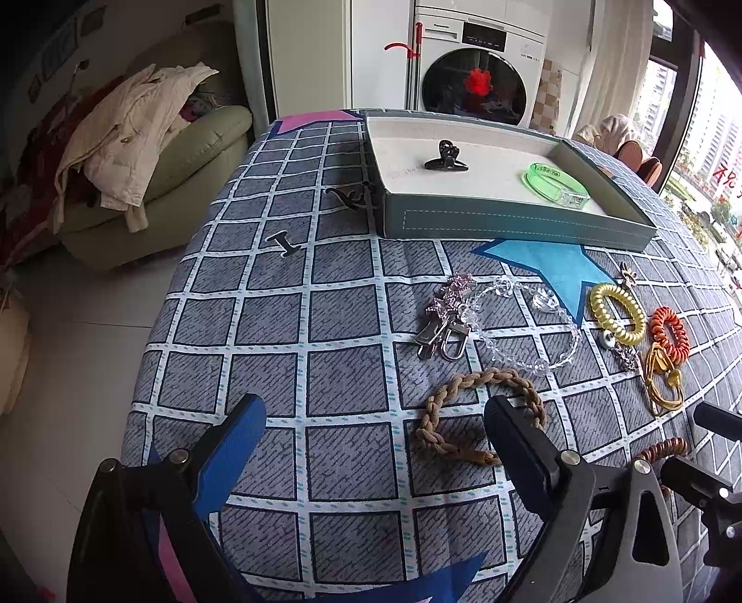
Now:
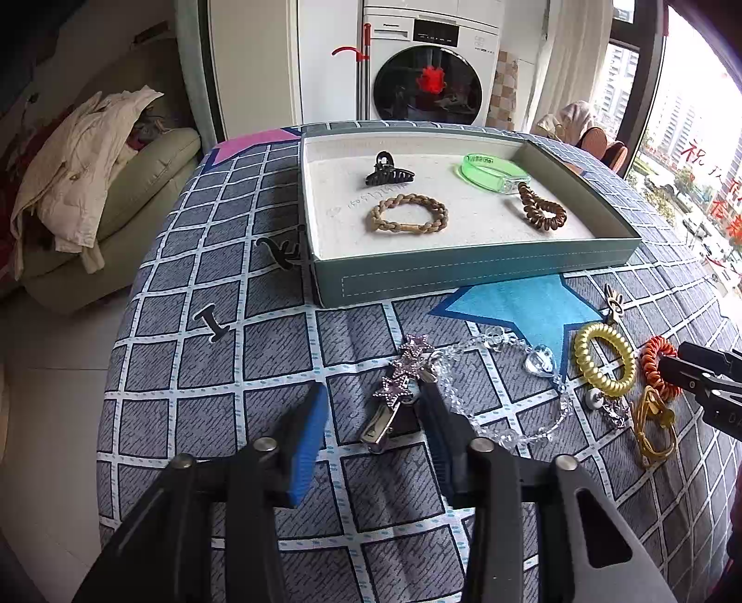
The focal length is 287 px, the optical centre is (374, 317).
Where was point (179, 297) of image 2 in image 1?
[252, 224]
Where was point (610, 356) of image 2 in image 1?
[622, 314]
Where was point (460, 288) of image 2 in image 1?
[496, 239]
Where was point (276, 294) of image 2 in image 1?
[344, 226]
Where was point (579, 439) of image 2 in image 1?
[594, 369]
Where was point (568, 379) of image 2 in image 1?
[585, 320]
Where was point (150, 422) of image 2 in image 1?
[213, 316]
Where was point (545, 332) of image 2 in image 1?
[565, 282]
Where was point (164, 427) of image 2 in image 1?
[227, 320]
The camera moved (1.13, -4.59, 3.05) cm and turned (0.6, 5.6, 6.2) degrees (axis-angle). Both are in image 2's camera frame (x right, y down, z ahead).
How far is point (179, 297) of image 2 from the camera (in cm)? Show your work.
In image 1: (252, 224)
Lens distortion: too large to triangulate
Depth by eye ≈ 16.6 cm
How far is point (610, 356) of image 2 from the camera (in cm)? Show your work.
In image 1: (622, 314)
Lens distortion: too large to triangulate
Depth by eye ≈ 14.4 cm
